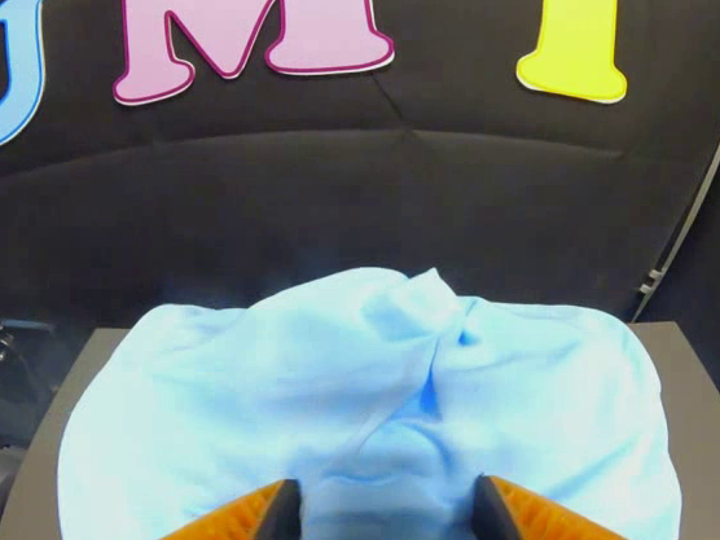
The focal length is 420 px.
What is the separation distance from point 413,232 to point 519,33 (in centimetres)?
34.0

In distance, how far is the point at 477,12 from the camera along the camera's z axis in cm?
39.6

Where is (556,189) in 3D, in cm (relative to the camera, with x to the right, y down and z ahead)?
(26.7, -13.4, 53.4)

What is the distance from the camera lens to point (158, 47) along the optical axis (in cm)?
41.0

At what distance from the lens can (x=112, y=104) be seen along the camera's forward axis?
44.8 cm

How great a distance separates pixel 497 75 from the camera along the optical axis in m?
0.445

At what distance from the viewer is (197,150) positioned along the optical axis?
1.638 feet

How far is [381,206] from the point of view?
1.814 feet

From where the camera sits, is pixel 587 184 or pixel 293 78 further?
pixel 587 184

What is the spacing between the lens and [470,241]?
585 mm

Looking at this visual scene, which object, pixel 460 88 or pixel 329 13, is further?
pixel 460 88

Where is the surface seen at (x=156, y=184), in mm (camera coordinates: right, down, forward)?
(-277, -140, 523)

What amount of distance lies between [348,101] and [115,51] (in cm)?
32.2

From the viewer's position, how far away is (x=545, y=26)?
1.305 feet

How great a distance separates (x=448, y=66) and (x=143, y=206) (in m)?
0.449

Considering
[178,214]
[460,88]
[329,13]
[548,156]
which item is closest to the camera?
[329,13]

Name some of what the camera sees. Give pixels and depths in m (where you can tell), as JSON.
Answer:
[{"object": "light blue buttoned shirt", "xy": [277, 403]}, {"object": "grey table", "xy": [712, 440], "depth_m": 0.150}, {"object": "thin pale pole", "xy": [692, 207], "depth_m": 0.538}]

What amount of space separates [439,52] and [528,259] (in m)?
0.365
